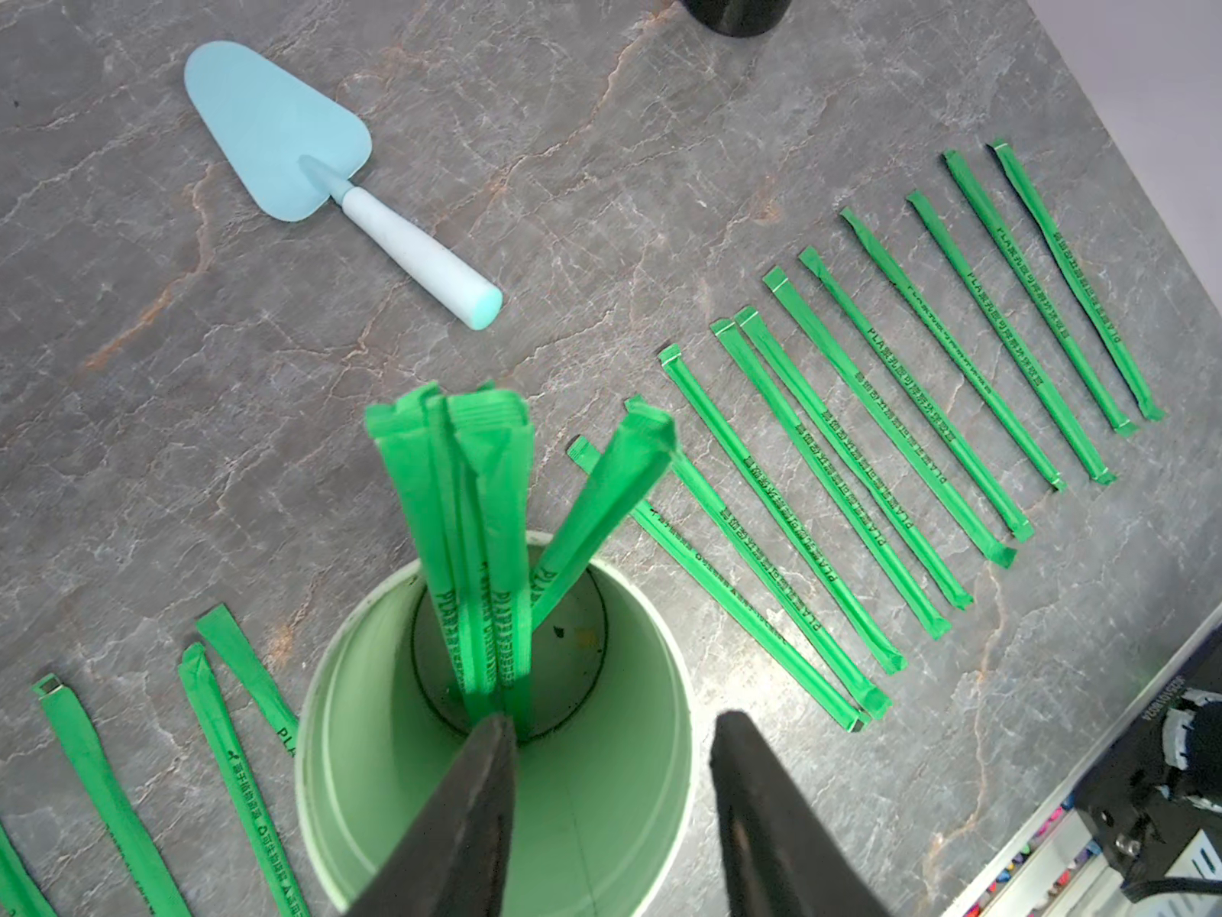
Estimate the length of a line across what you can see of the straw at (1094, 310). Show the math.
Actual size ≈ 23.1 cm
Endpoints: (996, 140), (1157, 419)
Size in the image = √((1157 - 996)² + (419 - 140)²) = 322 px
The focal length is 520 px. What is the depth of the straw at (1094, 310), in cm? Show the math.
Depth = focal length × actual size / size in the image = 520 × 23.1 / 322 = 37.3 cm
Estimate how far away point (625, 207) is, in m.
0.333
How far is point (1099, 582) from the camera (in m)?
0.360
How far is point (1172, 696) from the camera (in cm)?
35.4
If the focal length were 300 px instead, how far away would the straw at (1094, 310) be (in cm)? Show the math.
Depth = focal length × actual size / size in the image = 300 × 23.1 / 322 = 21.5 cm
